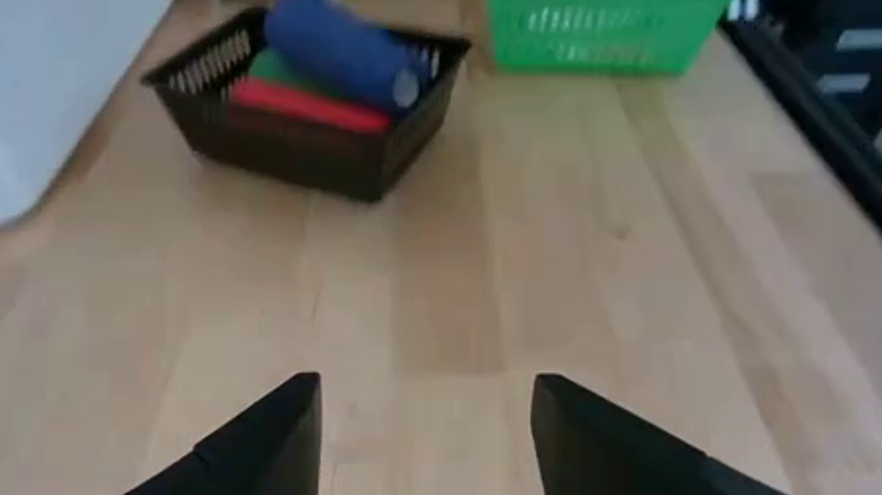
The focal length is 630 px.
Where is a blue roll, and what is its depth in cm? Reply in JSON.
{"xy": [342, 51], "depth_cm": 33.2}
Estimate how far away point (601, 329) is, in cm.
27.1
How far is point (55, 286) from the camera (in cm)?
30.9
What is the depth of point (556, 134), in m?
0.374
